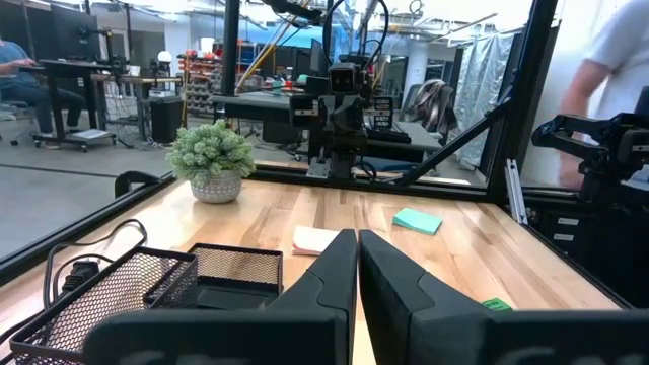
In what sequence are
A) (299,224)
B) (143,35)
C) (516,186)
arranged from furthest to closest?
1. (143,35)
2. (516,186)
3. (299,224)

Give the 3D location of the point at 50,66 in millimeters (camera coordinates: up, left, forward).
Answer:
(1250, 2905, 3404)

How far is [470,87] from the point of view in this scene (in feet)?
14.078

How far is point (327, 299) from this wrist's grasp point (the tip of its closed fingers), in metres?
0.049

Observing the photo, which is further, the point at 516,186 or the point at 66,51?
the point at 66,51

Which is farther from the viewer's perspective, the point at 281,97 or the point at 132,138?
the point at 132,138

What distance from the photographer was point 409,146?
1028 millimetres

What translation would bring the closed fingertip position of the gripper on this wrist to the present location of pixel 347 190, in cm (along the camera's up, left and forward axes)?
(0.9, -3.4, 62.6)

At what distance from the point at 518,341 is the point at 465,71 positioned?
503.3 centimetres

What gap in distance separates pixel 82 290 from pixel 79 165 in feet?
11.490

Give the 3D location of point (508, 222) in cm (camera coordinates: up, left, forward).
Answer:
(-7.3, -36.0, 64.9)

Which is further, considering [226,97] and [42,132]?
[42,132]

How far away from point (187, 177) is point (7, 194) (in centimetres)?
276.8

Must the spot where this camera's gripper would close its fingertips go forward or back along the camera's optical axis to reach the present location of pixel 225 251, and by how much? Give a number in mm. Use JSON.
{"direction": "forward", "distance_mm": 301}

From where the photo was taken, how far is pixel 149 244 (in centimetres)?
43.9

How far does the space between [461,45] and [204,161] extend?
191.79 inches

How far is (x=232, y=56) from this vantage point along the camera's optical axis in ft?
3.527

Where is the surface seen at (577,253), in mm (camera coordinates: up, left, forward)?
(-163, -599, 778)

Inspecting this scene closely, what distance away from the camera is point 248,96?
1217 millimetres

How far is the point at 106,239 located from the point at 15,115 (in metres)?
4.634

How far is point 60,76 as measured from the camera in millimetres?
3496

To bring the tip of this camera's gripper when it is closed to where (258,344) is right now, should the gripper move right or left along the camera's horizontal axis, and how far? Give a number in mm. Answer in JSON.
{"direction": "left", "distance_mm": 18}

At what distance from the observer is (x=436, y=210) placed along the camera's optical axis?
67.6 centimetres

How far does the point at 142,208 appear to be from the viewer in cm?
53.9

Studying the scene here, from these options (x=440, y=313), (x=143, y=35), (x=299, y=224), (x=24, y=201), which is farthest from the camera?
(x=143, y=35)

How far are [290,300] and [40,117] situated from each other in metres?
4.740

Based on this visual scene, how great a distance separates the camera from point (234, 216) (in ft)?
1.803
